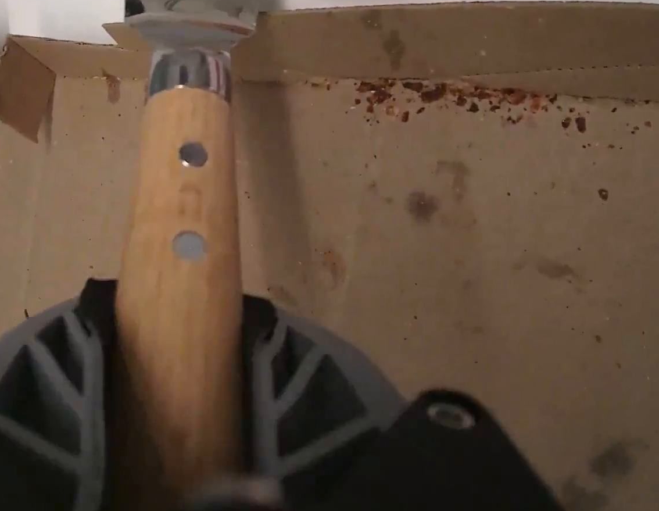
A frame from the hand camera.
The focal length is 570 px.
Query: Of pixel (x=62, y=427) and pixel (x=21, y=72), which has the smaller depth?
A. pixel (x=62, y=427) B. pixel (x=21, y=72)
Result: A
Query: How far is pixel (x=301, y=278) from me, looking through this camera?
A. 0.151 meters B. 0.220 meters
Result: B
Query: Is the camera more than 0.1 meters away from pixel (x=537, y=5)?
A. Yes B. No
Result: A
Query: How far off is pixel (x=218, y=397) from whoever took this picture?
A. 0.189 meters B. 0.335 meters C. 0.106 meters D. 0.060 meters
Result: C
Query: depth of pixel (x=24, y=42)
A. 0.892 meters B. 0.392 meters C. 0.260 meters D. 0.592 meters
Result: C
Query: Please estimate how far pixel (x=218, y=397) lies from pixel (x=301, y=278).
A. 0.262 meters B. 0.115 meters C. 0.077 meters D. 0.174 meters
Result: B
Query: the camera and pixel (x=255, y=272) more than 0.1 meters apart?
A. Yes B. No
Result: A
